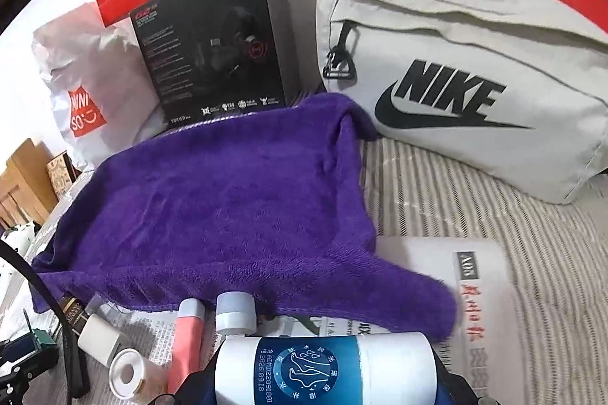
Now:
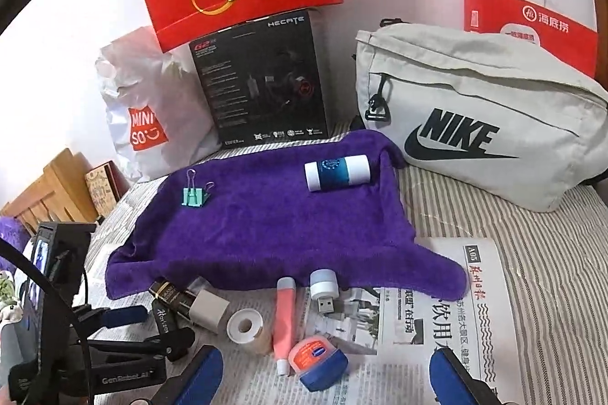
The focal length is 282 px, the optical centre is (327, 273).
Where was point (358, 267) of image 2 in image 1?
[286, 288]
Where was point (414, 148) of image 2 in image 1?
[387, 113]
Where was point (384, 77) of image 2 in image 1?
[348, 25]
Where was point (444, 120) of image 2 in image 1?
[428, 75]
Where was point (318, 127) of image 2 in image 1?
[274, 95]
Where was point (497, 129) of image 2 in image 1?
[502, 88]
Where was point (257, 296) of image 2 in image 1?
[166, 320]
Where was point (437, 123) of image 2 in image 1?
[419, 79]
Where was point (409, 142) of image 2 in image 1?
[381, 104]
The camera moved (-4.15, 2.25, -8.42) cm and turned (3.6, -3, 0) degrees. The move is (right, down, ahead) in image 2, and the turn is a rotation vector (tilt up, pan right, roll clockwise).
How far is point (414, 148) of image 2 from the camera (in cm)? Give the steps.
In image 1: (387, 113)
Lens distortion: too large to triangulate
Estimated depth ≈ 32.2 cm
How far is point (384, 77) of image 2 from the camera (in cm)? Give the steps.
In image 1: (348, 25)
Lens distortion: too large to triangulate
Estimated depth ≈ 28.8 cm
